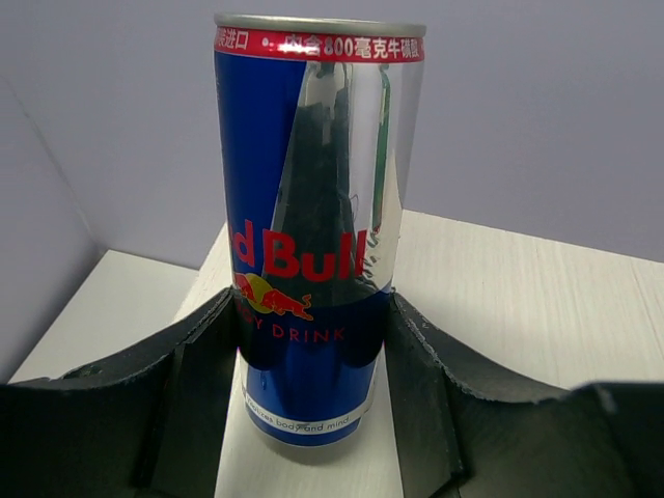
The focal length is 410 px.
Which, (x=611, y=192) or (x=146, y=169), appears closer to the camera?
(x=611, y=192)

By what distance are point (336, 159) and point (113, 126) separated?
449mm

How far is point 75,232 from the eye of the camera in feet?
1.94

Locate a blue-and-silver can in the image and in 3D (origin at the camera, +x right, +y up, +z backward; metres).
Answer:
(316, 208), at (-0.003, 0.011, -0.101)

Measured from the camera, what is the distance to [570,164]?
36.5cm

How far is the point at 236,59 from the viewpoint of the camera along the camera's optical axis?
0.09 metres

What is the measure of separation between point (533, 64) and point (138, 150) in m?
0.42

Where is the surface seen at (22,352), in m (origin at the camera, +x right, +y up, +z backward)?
(-0.409, -0.133, -0.532)

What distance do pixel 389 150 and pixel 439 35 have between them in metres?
0.26

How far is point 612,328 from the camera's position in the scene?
0.21 meters

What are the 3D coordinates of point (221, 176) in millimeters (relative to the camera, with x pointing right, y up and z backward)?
(-128, 88, -475)

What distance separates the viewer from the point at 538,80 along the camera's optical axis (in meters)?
0.32

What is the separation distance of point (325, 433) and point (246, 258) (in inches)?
2.78

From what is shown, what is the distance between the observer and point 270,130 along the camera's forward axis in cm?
9.4

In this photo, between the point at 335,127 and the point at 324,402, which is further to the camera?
the point at 324,402

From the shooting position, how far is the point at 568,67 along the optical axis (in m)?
0.31

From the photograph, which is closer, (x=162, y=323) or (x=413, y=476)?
(x=413, y=476)

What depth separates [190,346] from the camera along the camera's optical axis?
92 millimetres
